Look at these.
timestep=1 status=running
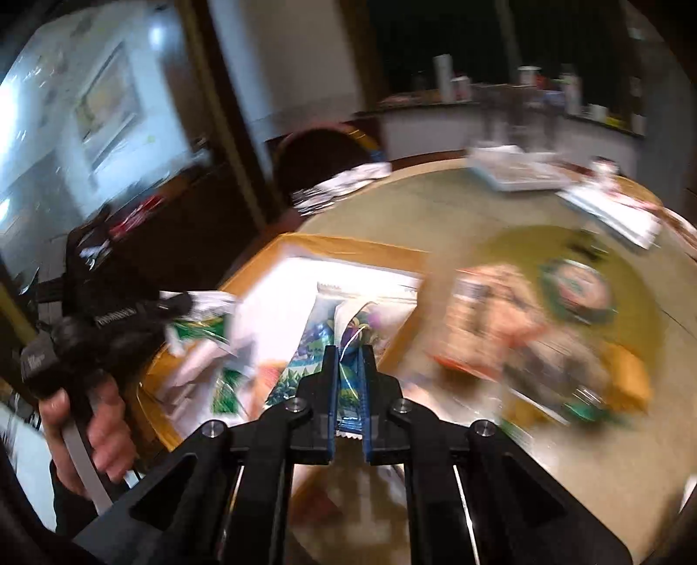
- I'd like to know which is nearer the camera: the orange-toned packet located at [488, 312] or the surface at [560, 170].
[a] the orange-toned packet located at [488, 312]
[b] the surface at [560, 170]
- a
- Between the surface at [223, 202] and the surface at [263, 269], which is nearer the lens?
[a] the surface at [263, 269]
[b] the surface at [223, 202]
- a
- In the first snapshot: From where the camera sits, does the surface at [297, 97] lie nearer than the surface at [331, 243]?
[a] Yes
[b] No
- b
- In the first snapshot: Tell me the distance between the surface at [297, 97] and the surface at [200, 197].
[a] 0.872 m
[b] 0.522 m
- a
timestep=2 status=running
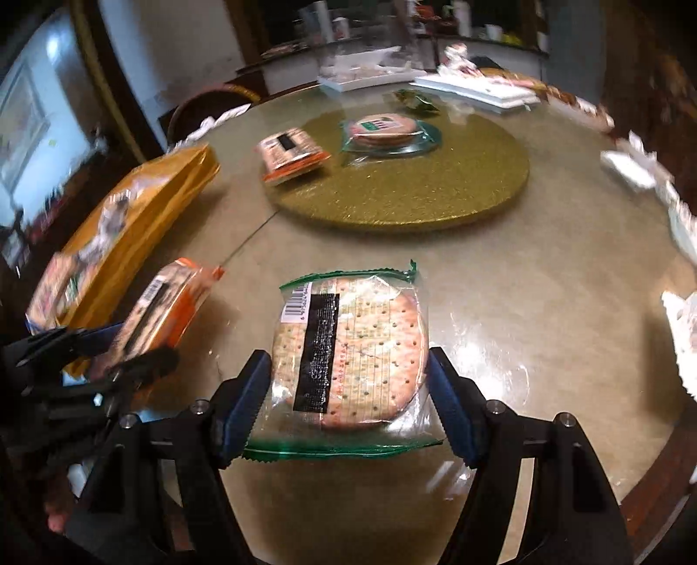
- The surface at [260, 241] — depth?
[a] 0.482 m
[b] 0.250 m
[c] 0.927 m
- b
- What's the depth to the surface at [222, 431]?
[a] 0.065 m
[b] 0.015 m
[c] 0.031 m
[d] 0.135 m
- a
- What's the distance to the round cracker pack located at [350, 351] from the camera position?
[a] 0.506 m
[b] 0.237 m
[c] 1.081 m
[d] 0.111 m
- d
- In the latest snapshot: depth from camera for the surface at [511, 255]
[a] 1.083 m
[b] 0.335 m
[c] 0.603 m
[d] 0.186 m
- d
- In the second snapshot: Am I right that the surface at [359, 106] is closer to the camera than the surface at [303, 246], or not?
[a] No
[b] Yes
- a
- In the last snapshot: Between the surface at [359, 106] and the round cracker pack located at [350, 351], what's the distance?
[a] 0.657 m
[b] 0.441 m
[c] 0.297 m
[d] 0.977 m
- b
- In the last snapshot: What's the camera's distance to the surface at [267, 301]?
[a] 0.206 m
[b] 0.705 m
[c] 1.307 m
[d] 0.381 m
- a
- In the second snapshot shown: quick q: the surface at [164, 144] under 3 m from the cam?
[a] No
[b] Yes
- b
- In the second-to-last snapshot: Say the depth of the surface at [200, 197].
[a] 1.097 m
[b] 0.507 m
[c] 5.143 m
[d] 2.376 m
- a
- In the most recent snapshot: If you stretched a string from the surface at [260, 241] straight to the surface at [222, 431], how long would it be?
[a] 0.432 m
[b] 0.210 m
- b
